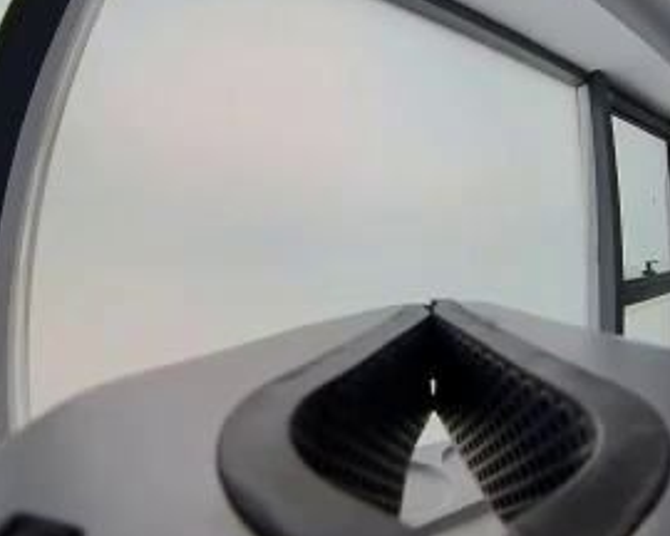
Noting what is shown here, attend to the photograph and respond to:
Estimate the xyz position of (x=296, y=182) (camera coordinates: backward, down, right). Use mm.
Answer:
(-793, -175, -84)

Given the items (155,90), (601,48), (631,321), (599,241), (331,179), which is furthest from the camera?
(631,321)

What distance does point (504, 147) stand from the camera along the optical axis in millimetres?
1017

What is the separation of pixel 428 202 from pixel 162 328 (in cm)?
64.5

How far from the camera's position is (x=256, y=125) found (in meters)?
0.747

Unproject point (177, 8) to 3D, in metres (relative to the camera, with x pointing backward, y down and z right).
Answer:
(-0.651, -0.501, -0.361)

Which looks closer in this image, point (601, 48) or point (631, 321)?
point (601, 48)

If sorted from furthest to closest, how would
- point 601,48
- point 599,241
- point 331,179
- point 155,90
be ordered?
point 599,241 → point 601,48 → point 331,179 → point 155,90

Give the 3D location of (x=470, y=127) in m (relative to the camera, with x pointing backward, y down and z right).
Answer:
(-0.962, -0.384, 0.379)

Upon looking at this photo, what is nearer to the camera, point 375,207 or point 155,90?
point 155,90

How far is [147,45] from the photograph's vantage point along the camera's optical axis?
0.644 meters

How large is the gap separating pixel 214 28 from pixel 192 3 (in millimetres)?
75

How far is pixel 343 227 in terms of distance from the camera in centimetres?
84.2

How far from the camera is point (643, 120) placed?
1.268m

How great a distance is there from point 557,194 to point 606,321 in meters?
0.500

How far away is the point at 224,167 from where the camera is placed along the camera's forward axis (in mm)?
736

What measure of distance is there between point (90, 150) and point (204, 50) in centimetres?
29.6

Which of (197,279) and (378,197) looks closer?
(197,279)

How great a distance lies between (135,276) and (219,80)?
1.345 ft

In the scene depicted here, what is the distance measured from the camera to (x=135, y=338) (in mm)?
712

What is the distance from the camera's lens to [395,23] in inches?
33.21

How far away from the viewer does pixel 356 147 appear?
0.837m

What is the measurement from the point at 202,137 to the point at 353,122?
13.30 inches
